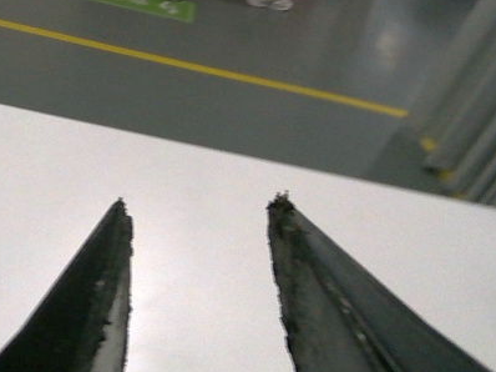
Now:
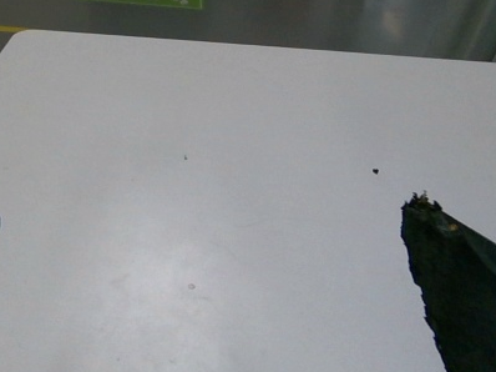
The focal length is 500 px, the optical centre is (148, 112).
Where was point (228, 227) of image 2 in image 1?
out of view
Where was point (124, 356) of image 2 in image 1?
out of view
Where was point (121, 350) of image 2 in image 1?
out of view
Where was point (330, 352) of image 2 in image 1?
out of view
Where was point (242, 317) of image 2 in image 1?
out of view
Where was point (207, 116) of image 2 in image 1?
hidden
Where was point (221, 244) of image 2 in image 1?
out of view
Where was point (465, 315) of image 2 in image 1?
on the gripper
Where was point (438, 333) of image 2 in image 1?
on the gripper
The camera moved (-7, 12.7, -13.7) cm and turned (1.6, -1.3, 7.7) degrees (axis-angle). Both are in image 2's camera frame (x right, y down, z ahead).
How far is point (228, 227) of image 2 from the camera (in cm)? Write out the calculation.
Match in image 1: out of view, so can't triangulate
Depth by eye: about 40.7 cm
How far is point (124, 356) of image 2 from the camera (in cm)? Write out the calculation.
Match in image 1: out of view, so can't triangulate
Depth by eye: about 30.2 cm
